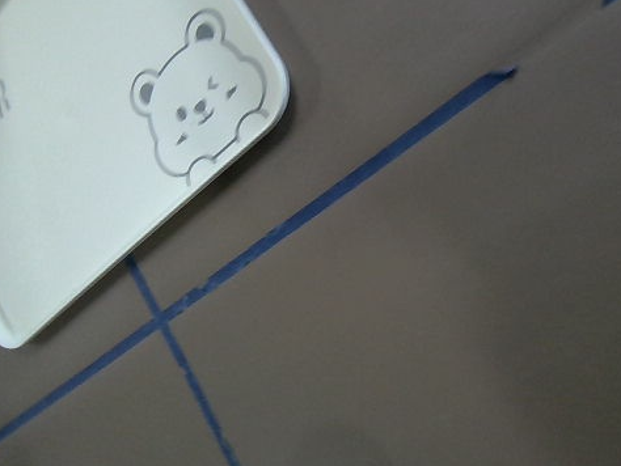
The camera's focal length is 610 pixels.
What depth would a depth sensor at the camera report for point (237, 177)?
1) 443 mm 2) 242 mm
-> 1)
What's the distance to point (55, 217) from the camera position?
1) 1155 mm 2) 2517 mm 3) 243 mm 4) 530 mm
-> 4)
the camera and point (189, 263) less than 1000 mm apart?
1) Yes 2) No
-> 1)
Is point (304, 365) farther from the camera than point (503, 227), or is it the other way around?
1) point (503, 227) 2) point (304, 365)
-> 2)
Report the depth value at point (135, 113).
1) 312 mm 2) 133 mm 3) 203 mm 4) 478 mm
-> 4)
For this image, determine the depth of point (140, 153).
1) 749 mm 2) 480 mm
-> 2)
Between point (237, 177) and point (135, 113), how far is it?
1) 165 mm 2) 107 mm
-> 2)
